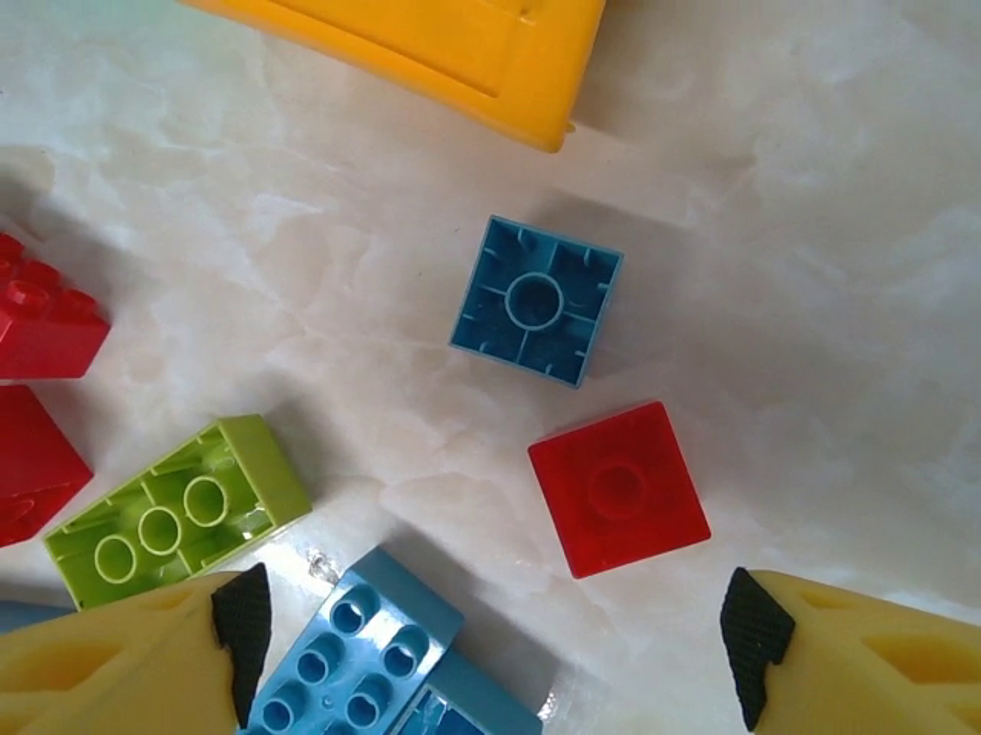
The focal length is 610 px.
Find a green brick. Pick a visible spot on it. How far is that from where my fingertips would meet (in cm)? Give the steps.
Where the fingertips would meet: pixel (494, 601), depth ≈ 9.3 cm
Green brick: pixel (177, 513), depth ≈ 15.6 cm
Ahead = object depth - fingertip depth = 15.6 - 9.3 = 6.3 cm
Right of the fingertips ≈ -8.2 cm
Down from the fingertips ≈ 0.1 cm
Straight-line distance = √(ahead² + right² + down²) = √(6.3² + (-8.2)² + 0.1²) = 10.3 cm
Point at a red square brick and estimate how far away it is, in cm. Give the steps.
Pixel: (616, 487)
Opposite edges: (593, 421), (643, 558)
Size in pixels = √((643 - 593)² + (558 - 421)²) = 146 px
Physical size ≈ 3.2 cm
Depth = focal length · physical size / size in pixels = 610 · 3.2 / 146 = 13.4 cm
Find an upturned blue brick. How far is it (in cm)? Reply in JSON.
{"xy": [537, 299], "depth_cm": 14.1}
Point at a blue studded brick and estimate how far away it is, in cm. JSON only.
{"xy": [354, 660], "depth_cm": 14.9}
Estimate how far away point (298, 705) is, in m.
0.150
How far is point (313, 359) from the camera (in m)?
0.172
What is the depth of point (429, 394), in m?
0.166
